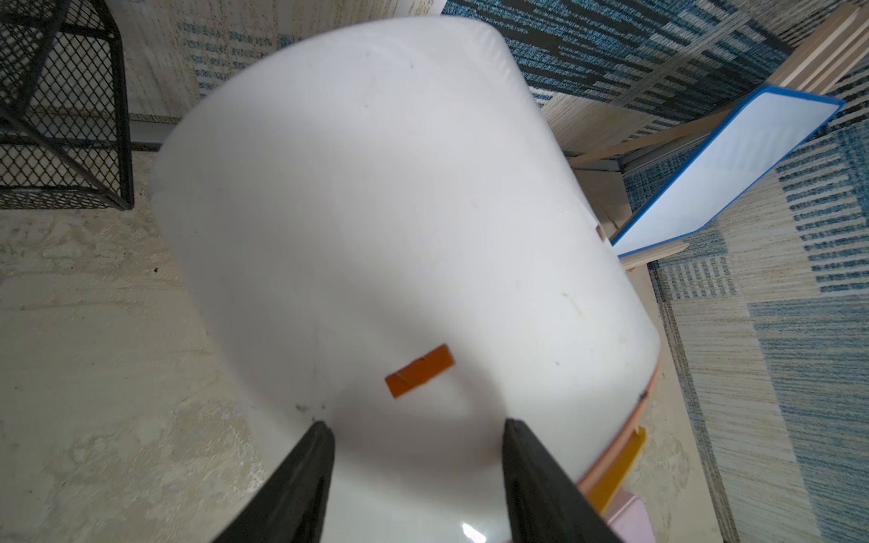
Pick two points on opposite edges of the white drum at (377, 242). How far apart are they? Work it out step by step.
Physical size ≈ 14.7 cm
Opposite edges: (277, 52), (502, 476)
Size in pixels = √((502 − 277)² + (476 − 52)²) = 480 px
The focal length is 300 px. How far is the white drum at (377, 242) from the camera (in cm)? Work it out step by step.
Depth = focal length × physical size ÷ size in pixels = 300 × 14.7 ÷ 480 = 9.2 cm
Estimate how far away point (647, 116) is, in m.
0.507
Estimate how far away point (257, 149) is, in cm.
9.9
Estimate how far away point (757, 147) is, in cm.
34.8
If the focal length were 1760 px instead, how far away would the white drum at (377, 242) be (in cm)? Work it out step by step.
Depth = focal length × physical size ÷ size in pixels = 1760 × 14.7 ÷ 480 = 53.9 cm
